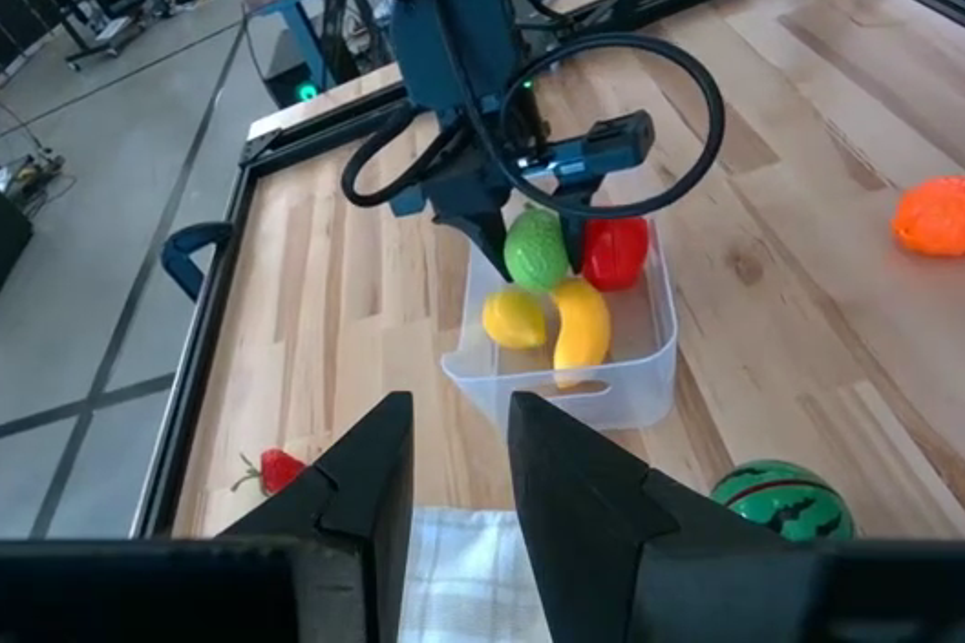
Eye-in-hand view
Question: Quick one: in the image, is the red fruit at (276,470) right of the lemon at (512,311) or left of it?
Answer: left

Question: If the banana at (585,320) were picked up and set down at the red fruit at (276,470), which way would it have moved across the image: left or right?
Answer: left

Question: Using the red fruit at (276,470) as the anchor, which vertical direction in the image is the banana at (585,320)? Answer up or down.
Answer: up

